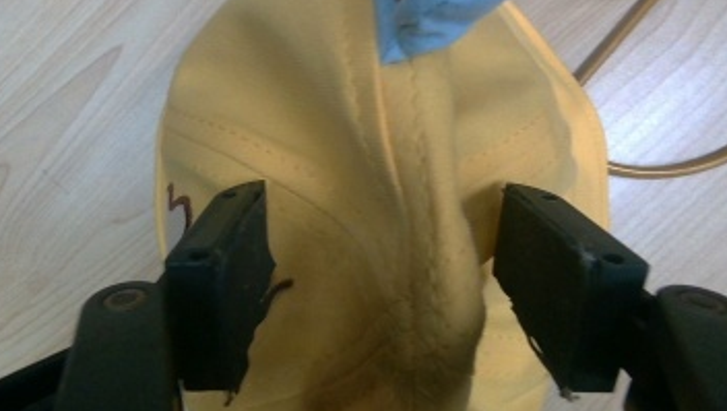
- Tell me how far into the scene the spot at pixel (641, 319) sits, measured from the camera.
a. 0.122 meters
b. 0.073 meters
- b. 0.073 meters
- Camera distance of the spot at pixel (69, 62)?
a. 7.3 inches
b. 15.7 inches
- a. 7.3 inches
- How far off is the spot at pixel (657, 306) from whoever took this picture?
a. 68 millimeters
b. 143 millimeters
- a. 68 millimeters
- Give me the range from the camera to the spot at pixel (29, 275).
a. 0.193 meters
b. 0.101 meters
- a. 0.193 meters
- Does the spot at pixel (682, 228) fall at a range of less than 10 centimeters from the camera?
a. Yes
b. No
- b. No
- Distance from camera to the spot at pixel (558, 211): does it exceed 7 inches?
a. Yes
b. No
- b. No
